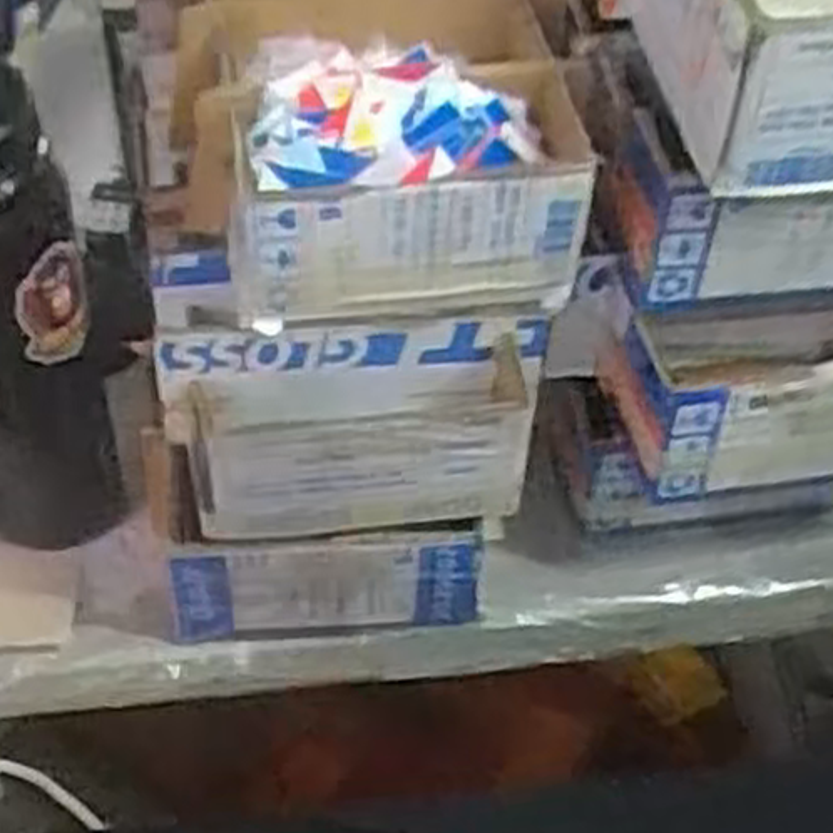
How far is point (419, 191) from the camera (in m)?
0.559
